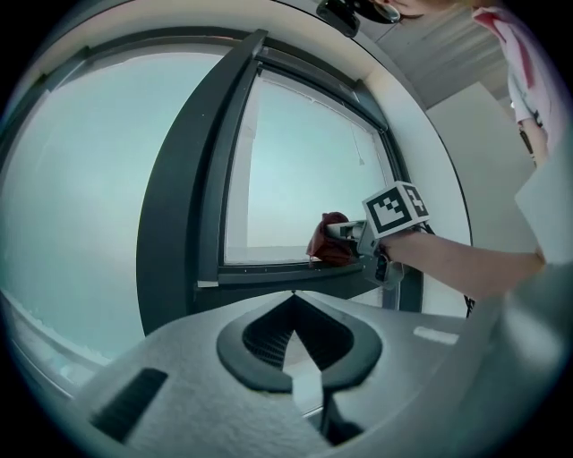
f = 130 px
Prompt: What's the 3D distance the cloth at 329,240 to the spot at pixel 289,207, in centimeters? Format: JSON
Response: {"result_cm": 14.2}

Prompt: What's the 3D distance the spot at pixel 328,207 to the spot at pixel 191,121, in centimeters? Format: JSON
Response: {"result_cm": 41.1}

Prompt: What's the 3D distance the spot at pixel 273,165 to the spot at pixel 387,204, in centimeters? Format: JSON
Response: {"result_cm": 30.6}

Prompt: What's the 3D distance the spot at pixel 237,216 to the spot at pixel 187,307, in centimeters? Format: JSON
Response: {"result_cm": 20.8}

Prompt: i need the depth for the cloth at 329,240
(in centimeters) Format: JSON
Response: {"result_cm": 28.7}

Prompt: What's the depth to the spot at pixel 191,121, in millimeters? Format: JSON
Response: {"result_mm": 177}

